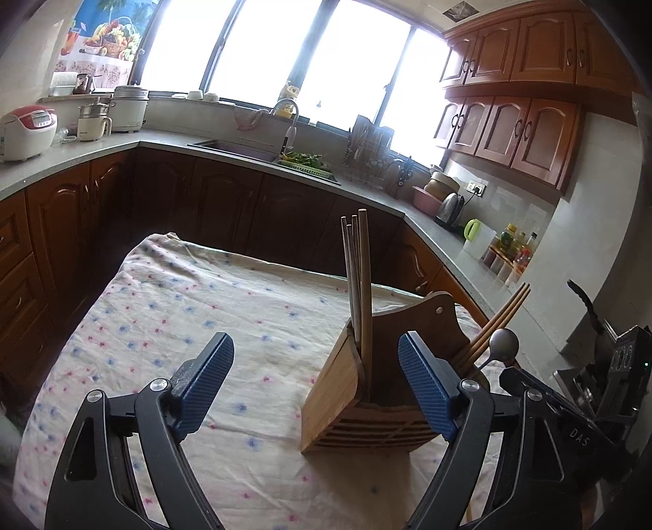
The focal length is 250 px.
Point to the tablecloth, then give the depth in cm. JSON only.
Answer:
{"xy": [183, 306], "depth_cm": 31.9}

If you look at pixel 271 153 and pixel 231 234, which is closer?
pixel 231 234

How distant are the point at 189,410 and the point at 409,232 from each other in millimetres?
1175

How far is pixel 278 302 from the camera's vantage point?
399mm

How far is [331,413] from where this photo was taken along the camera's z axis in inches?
6.81

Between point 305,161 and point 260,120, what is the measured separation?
52.5 centimetres

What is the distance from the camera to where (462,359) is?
21.1cm

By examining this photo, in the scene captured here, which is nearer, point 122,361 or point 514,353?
point 514,353

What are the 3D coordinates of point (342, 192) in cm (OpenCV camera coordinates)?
(13.9, -35.5, 115.2)

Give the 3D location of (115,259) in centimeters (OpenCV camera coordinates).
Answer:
(-108.8, -4.3, 107.3)

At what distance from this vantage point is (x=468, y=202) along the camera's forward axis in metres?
1.432

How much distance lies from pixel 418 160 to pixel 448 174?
268 millimetres

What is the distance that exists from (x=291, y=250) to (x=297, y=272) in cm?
84.0

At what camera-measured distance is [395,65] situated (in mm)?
1377

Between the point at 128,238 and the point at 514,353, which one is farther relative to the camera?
the point at 128,238

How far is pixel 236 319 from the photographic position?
0.336m

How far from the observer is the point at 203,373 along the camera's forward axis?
0.083 metres

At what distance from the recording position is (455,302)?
72.0cm
